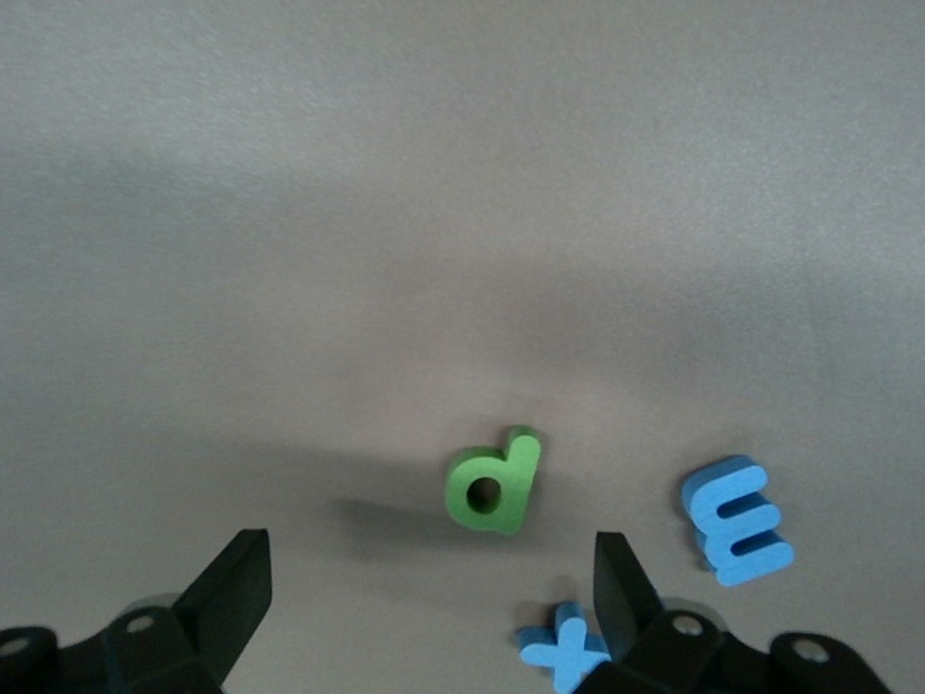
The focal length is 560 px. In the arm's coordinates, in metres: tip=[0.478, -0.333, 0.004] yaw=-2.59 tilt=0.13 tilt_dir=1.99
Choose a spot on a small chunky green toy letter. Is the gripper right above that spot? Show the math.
Small chunky green toy letter: pixel (489, 483)
Going straight down, the gripper lands at: (434, 546)
Offset right in the picture ≈ 0.018 m
Offset up in the picture ≈ 0.021 m
Picture right, in the arm's axes = (cos(yaw), sin(yaw)) = (cos(-2.59), sin(-2.59)) = (-0.852, -0.524)
Picture up, in the arm's axes = (-sin(yaw), cos(yaw)) = (0.524, -0.852)
Move = offset right * picture right + offset up * picture up = 0.018 * (-0.852, -0.524) + 0.021 * (0.524, -0.852) = (-0.004, -0.027) m
Goal = tip + move = (0.478, -0.333) + (-0.004, -0.027) = (0.474, -0.360) m
Length of the move = sqrt((-0.004)^2 + (-0.027)^2) = 0.027 m
Lined up (within 0.02 m)? 0.027 >= 0.02, so no
